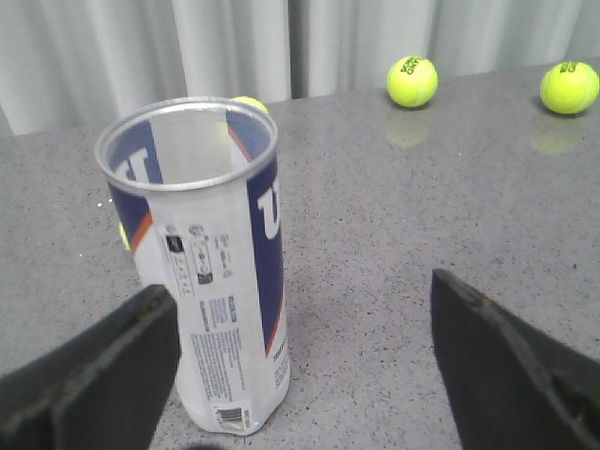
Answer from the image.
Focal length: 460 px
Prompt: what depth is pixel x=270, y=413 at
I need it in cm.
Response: 30.8 cm

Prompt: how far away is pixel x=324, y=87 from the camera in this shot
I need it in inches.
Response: 26.8 in

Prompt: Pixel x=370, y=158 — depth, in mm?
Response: 555 mm

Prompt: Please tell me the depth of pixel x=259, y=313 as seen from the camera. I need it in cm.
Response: 24.0 cm

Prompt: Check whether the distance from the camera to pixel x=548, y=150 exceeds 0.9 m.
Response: no

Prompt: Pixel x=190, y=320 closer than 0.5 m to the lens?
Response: yes

